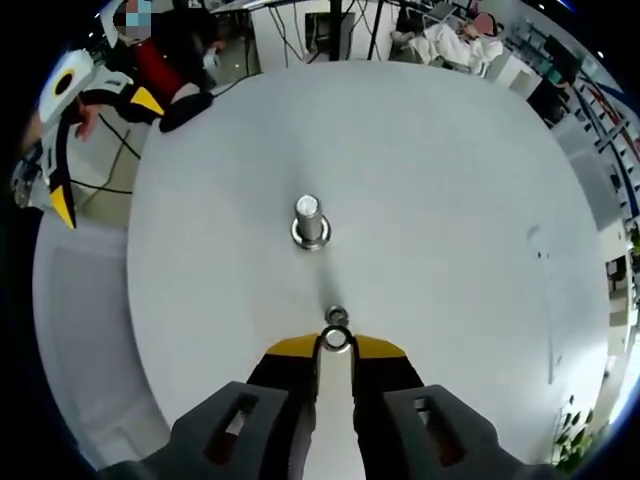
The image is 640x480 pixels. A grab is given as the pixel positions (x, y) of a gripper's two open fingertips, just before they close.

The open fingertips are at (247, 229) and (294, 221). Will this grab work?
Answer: No

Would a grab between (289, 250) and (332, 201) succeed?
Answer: Yes

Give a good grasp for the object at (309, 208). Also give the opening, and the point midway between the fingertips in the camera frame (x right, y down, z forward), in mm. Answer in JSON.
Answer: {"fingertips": [[285, 228], [335, 220]], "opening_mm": 41, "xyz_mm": [-14, -16, 172]}

